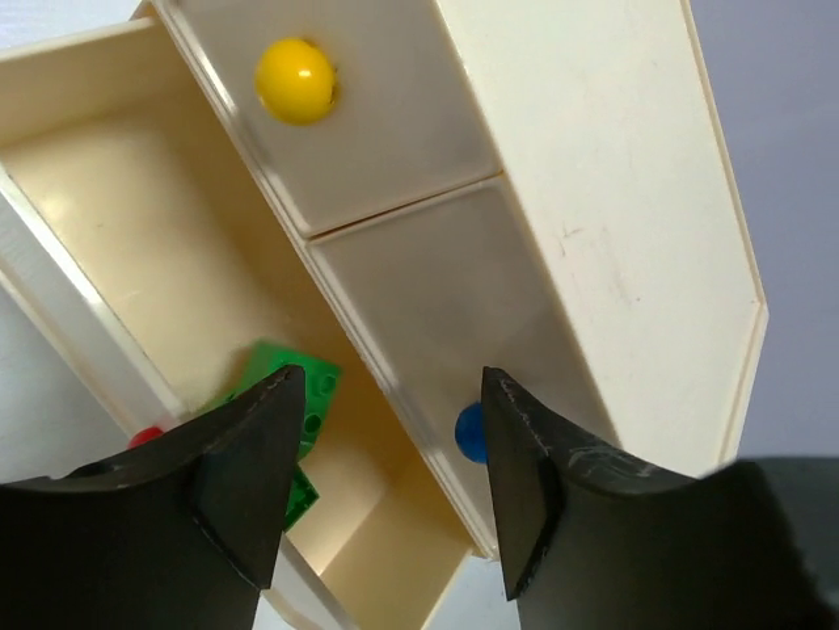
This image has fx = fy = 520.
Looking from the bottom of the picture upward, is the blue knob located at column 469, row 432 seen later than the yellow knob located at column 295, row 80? no
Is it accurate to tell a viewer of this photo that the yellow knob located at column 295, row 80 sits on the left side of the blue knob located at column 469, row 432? yes
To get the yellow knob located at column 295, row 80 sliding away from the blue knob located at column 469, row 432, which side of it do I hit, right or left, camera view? right
